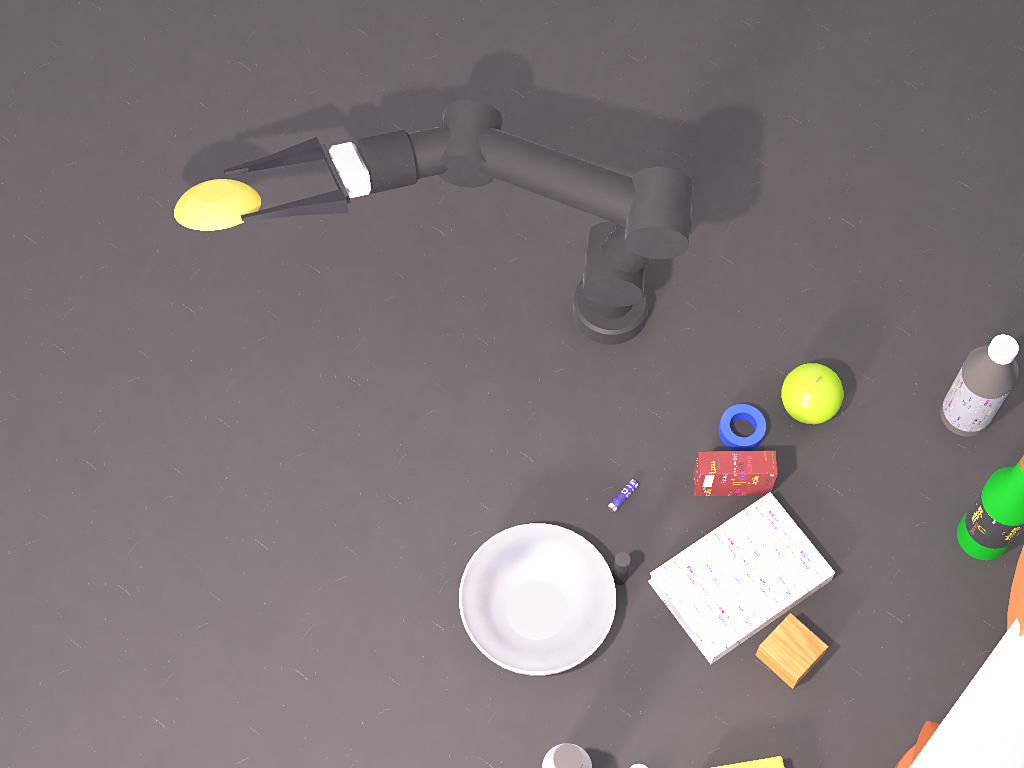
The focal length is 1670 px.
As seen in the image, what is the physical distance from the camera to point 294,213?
184.7 centimetres

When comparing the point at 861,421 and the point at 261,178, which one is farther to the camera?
the point at 261,178

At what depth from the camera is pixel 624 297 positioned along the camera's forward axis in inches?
75.77

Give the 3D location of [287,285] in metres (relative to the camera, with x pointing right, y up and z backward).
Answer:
(-0.278, 0.122, -2.064)

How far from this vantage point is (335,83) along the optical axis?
2189mm

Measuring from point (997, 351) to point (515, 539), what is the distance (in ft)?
1.871

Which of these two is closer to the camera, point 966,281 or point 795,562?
point 795,562

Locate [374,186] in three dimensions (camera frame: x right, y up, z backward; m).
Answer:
(-0.156, 0.225, -1.897)

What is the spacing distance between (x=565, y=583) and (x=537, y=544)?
0.054 meters

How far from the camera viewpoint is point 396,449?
6.464 ft

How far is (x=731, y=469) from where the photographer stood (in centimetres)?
188.0

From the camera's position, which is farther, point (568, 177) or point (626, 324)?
point (626, 324)

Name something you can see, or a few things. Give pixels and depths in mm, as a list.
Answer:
- bottle (981,387): 1857 mm

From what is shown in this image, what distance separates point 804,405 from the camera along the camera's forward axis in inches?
75.99

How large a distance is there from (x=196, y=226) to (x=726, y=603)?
2.369 feet

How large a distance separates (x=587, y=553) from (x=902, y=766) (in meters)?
0.408

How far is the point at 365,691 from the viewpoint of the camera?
6.065ft

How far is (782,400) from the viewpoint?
1.961 metres
